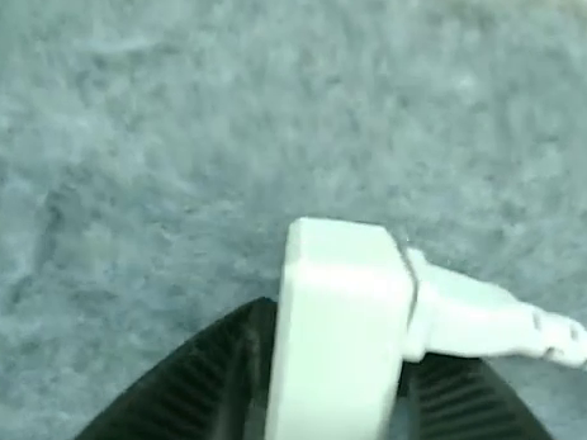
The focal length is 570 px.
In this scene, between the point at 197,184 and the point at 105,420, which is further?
the point at 197,184

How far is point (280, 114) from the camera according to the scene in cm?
10.7

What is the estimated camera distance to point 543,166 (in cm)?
10.8

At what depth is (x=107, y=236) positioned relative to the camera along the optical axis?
11.5cm

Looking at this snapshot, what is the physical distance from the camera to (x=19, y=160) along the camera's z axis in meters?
0.111

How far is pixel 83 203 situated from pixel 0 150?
0.018m

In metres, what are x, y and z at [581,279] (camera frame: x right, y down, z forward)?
(0.058, 0.012, 0.114)

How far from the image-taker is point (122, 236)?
0.115 meters

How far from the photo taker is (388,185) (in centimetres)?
11.0

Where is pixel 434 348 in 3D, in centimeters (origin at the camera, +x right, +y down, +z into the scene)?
(2.3, 2.1, 9.5)

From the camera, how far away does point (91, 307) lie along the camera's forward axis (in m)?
0.119

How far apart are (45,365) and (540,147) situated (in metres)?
0.110

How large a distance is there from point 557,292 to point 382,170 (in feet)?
0.145

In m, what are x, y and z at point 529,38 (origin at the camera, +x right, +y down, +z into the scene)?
(0.043, -0.033, 0.102)

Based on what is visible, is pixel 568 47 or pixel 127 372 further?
pixel 127 372

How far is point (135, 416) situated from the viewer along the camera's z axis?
8.9 centimetres

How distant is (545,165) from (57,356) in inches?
4.17

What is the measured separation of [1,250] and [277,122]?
6.0 centimetres

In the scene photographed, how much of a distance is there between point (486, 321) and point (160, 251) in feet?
0.207

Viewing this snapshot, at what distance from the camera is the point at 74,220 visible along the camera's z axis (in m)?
0.114

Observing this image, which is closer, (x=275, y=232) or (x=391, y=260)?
(x=391, y=260)
